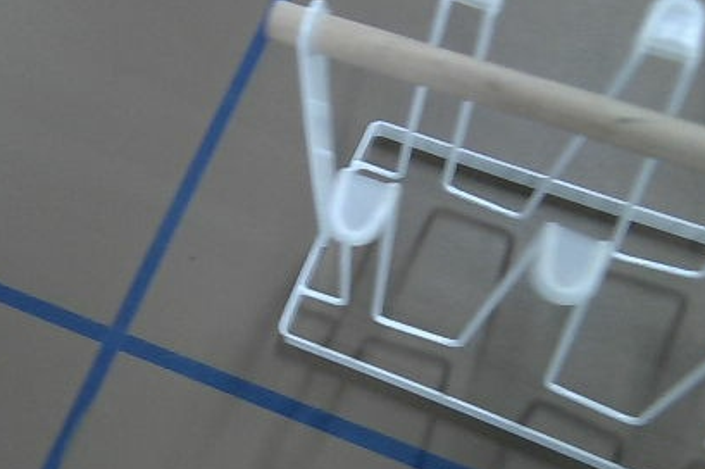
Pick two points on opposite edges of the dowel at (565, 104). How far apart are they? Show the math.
True span ≈ 1.3 cm
Edge pixels: (558, 127), (571, 86)
Span in pixels = √((571 − 558)² + (127 − 86)²) = 43 px
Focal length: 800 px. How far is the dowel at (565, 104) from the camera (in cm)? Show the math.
Depth = focal length × true span / span in pixels = 800 × 1.3 / 43 = 24.2 cm
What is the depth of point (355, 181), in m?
0.27
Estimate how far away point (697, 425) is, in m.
0.37
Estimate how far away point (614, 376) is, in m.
0.39
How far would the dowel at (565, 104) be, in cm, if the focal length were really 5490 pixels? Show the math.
Depth = focal length × true span / span in pixels = 5490 × 1.3 / 43 = 166.0 cm
